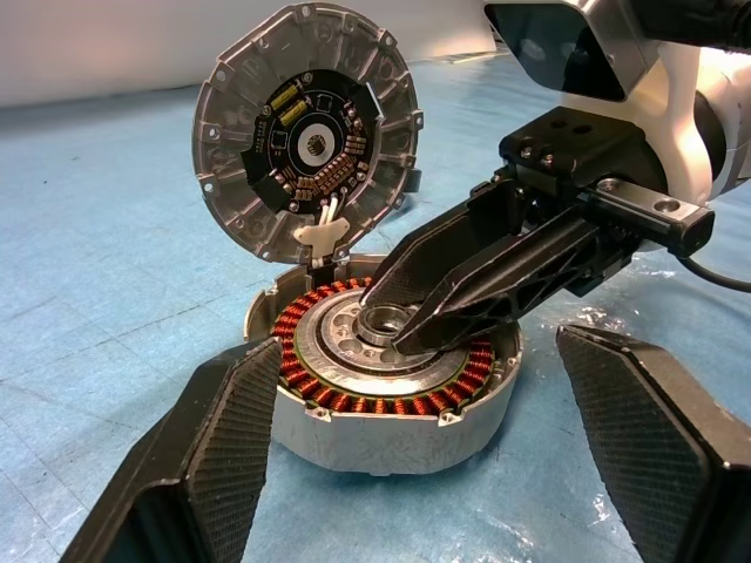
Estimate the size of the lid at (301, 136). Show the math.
Physical size ≈ 8.7 cm
Edge pixels: (215, 218), (396, 49)
Apparent size = √((396 - 215)² + (218 - 49)²) = 248 px
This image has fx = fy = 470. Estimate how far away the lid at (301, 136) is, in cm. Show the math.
Distance = focal length · physical size / apparent size = 470 · 8.7 / 248 = 16.5 cm
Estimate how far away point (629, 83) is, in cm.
13.7
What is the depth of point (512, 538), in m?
0.14
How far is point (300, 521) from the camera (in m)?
0.14
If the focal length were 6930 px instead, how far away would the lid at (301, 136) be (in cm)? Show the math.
Distance = focal length · physical size / apparent size = 6930 · 8.7 / 248 = 243.1 cm
